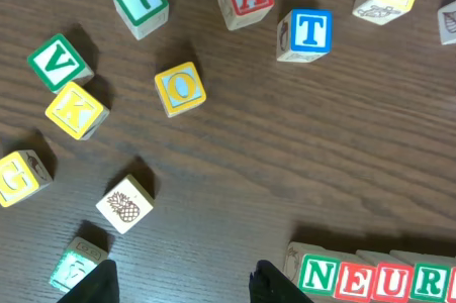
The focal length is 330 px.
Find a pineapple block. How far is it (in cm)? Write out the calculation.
Location: (124, 204)
Edges: (108, 220), (143, 189)
Apparent size = √((143 − 108)² + (220 − 189)²) = 47 px
Physical size ≈ 3.3 cm
Distance from the camera = focal length × physical size / apparent size = 330 × 3.3 / 47 = 23.2 cm
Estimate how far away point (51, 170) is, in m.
0.258
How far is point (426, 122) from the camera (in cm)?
27.7
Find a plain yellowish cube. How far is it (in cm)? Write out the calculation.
Location: (75, 111)
Edges: (63, 129), (90, 96)
Apparent size = √((90 − 63)² + (129 − 96)²) = 43 px
Physical size ≈ 2.9 cm
Distance from the camera = focal length × physical size / apparent size = 330 × 2.9 / 43 = 22.3 cm
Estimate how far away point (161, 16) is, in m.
0.238
